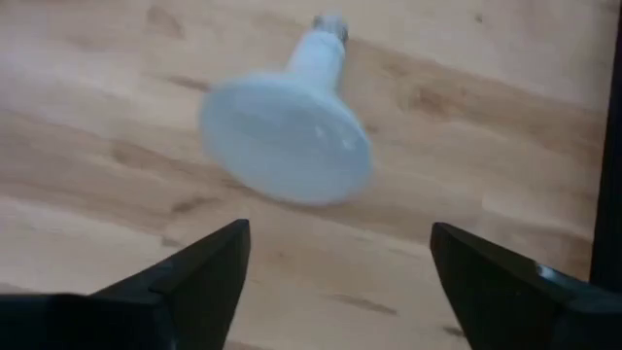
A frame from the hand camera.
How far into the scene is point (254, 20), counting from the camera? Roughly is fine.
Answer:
Around 224 millimeters.
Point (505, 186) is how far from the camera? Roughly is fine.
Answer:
About 219 millimeters.
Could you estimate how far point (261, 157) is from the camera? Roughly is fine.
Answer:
It's roughly 153 millimeters from the lens.
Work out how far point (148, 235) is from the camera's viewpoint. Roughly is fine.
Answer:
Depth: 197 millimeters.
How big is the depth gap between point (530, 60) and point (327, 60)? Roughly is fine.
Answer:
My estimate is 66 millimeters.
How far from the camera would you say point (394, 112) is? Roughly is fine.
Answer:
Roughly 221 millimeters.
